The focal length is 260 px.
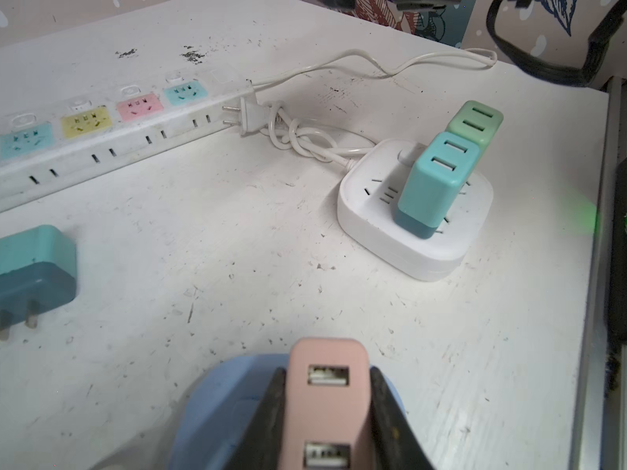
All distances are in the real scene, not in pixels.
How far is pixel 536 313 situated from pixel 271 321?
0.172 metres

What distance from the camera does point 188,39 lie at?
0.403 m

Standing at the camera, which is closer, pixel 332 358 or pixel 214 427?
pixel 332 358

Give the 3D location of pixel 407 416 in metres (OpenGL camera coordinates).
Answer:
(0.050, -0.089, -0.139)

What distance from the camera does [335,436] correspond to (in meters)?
0.073

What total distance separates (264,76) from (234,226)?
0.229 metres

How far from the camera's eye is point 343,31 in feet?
1.407

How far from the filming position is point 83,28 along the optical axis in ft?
1.389

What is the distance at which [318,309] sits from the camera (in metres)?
0.171

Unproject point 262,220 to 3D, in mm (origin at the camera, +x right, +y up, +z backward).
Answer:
(-40, 11, -211)

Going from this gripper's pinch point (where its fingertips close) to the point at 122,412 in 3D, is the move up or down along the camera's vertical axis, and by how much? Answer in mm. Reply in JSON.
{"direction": "down", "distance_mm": 37}

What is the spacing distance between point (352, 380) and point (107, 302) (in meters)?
0.171

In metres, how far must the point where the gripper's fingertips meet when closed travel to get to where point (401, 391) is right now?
0.074

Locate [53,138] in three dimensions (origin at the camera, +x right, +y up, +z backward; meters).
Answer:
(-0.207, 0.072, -0.220)

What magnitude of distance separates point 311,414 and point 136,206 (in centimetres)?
21.3

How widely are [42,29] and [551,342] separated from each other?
0.731 metres

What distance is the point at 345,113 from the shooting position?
0.295 m

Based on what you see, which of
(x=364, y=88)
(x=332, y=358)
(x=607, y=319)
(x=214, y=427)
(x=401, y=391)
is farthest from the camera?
(x=364, y=88)

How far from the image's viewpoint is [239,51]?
0.384m

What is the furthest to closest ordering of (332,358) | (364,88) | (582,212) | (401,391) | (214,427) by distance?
(364,88) > (582,212) > (401,391) > (214,427) > (332,358)

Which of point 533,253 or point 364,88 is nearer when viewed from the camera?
point 533,253

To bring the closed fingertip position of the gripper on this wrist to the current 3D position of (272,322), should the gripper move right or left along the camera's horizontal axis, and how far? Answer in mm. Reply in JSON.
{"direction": "left", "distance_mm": 29}

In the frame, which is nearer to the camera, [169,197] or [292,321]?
[292,321]

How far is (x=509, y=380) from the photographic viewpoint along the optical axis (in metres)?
0.147

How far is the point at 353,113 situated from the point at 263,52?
0.186m

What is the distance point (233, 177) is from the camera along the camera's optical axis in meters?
0.238

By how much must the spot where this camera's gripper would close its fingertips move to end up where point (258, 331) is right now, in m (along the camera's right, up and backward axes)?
(-0.037, -0.006, -0.069)
